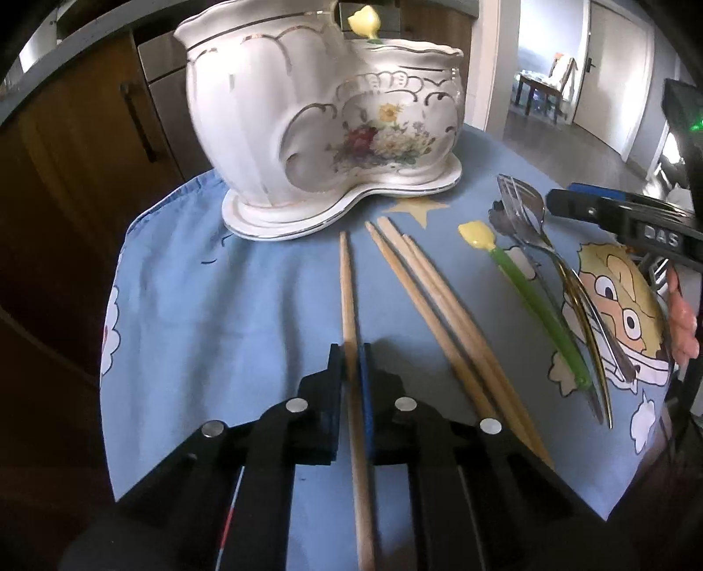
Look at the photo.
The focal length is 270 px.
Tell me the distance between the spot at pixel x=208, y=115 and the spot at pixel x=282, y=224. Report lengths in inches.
3.2

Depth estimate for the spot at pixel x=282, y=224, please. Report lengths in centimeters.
15.8

